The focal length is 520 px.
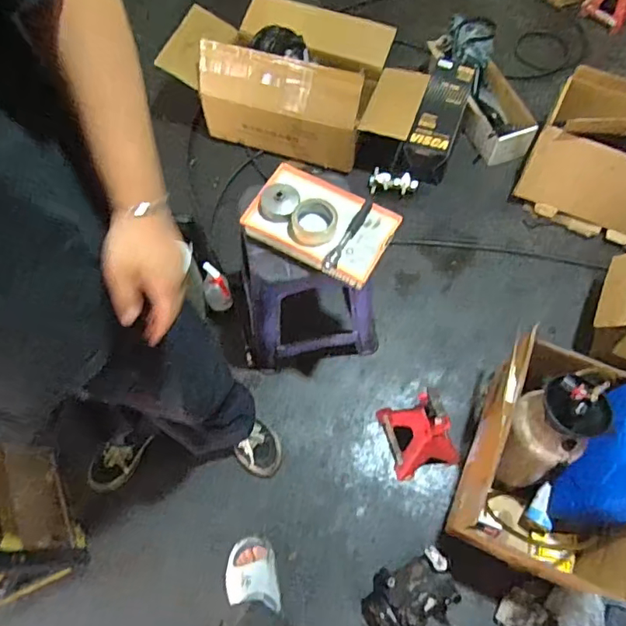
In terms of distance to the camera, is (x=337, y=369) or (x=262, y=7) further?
(x=262, y=7)

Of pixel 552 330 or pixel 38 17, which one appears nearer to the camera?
pixel 38 17

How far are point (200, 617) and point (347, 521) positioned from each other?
43.5 cm

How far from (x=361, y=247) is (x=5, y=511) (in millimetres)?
878

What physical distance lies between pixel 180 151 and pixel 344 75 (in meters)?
0.675

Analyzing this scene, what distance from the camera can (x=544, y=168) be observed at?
70.36 inches

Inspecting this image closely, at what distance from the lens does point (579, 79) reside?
5.554 feet

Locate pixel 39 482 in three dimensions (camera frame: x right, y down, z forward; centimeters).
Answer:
(-64.6, 40.2, 122.1)

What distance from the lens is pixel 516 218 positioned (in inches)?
71.91

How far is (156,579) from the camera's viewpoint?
1358 millimetres

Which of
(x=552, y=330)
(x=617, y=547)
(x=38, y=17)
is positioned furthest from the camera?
(x=552, y=330)

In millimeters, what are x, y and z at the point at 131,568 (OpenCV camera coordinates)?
(-486, 685, 1382)

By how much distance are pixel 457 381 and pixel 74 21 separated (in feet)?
4.462

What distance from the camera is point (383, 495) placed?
1.430 metres

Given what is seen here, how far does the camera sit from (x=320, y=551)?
1.371 m

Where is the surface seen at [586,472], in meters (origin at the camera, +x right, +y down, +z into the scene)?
(0.639, 0.373, 1.207)

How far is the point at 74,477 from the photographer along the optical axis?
4.217 ft

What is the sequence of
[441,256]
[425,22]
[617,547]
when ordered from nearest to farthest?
[617,547]
[441,256]
[425,22]

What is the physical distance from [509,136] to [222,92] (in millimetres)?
1040

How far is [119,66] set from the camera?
0.503 meters

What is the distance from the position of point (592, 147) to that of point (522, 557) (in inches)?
51.50

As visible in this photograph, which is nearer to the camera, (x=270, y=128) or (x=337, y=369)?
(x=337, y=369)

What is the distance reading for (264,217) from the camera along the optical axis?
1163mm
